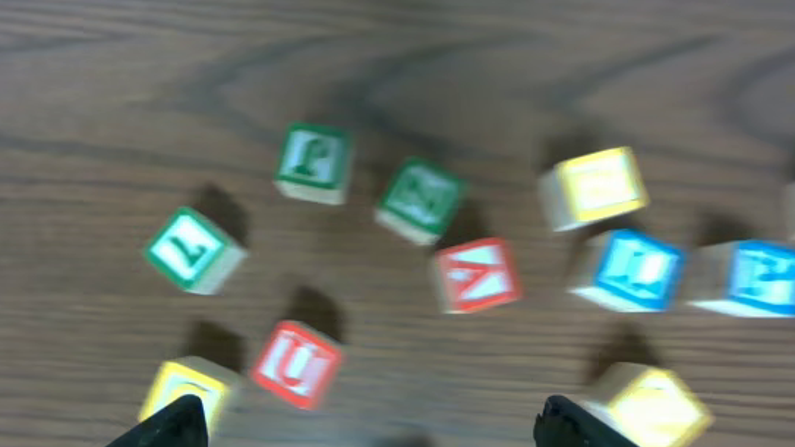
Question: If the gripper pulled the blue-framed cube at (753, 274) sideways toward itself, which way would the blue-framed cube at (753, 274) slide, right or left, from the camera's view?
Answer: left

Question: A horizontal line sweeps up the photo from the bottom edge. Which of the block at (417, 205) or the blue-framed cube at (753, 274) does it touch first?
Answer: the blue-framed cube

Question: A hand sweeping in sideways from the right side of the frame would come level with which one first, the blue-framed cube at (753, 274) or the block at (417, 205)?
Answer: the blue-framed cube

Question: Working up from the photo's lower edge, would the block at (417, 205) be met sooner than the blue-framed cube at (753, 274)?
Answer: no

